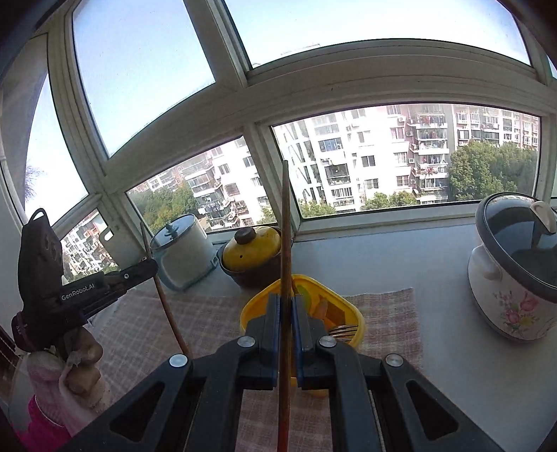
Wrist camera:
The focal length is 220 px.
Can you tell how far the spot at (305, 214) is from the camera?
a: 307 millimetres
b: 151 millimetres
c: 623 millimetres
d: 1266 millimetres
c

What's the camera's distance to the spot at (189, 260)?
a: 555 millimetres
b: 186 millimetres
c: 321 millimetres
a

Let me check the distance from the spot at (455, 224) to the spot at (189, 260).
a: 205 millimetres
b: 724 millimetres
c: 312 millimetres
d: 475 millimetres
b

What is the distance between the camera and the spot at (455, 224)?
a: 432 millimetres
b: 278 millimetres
a

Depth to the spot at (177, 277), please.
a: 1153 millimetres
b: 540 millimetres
b

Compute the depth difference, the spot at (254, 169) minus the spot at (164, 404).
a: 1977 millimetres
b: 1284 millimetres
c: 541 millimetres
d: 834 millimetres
c

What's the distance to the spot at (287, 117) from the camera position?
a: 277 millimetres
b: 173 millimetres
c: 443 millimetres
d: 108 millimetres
c

